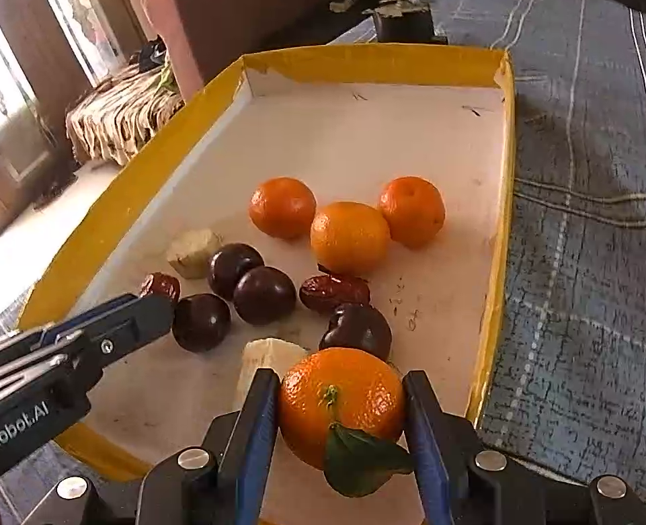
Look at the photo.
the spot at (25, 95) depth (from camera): 2060 millimeters.
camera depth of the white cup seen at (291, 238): White cup not found.
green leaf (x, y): (357, 462)
